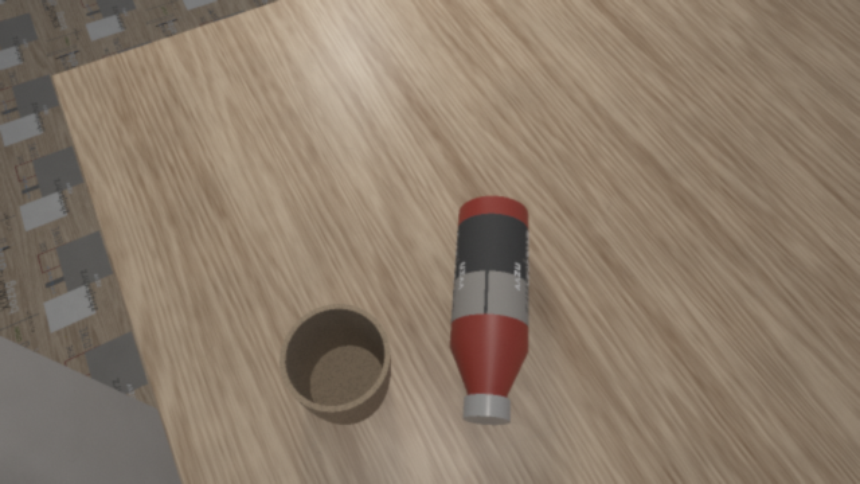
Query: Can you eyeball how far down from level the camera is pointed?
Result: 62 deg.
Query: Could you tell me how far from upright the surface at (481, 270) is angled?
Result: 69 deg.
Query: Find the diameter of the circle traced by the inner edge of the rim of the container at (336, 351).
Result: 2.3 in.
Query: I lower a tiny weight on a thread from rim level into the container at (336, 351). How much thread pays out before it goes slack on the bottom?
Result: 2.5 in.
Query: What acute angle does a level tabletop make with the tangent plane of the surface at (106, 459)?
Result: 90 deg.
